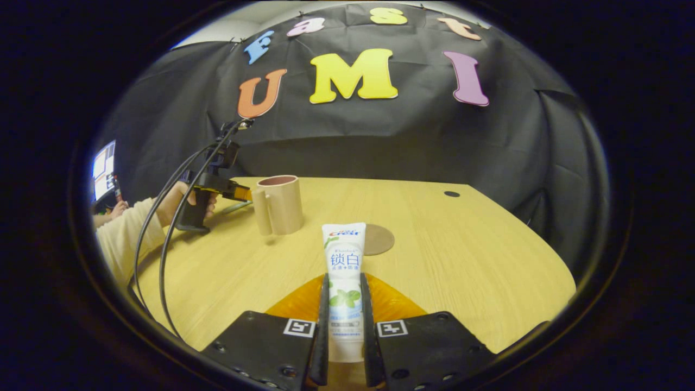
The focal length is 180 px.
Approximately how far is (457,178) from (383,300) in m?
0.651

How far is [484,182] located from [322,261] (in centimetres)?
68.2

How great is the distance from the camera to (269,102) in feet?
1.982

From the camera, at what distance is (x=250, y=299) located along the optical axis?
151mm

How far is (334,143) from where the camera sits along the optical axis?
24.34 inches

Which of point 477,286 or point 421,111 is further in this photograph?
point 421,111

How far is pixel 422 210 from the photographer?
389 mm

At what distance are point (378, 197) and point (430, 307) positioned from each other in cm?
36.8

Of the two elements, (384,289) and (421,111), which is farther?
(421,111)

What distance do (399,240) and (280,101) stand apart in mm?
747

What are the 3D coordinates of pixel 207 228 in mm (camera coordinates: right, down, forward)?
(-309, 71, 279)

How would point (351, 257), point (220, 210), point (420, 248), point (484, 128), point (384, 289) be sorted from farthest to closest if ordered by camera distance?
point (484, 128), point (220, 210), point (420, 248), point (351, 257), point (384, 289)

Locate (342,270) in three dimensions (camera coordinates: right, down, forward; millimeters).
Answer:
(-5, 65, 131)

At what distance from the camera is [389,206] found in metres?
0.421

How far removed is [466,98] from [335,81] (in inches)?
19.88

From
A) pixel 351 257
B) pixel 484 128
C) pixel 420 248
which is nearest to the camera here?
pixel 351 257

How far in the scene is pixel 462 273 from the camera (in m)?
0.186

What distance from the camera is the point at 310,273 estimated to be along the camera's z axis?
0.683 feet

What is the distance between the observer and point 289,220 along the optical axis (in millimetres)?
296

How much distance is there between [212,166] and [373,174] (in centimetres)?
53.7

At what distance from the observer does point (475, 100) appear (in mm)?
391

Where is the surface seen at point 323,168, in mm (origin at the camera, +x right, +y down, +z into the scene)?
(-99, -143, 675)

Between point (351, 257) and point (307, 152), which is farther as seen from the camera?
point (307, 152)
